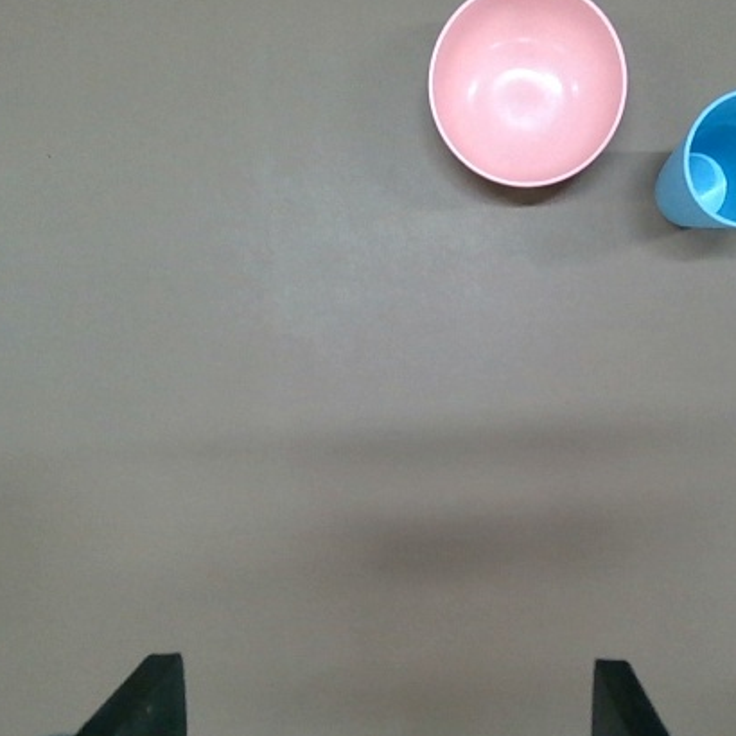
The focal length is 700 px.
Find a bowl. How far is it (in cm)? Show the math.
Position in the image: (530, 69)
Edge pixels: (429, 87), (627, 87)
Size in the image = 627 - 429 = 198 px
True size ≈ 13.6 cm
Distance = focal length · true size / size in the image = 700 · 13.6 / 198 = 48.1 cm
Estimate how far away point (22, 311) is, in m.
0.54
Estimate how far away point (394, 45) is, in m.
0.52
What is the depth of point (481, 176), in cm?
53.0
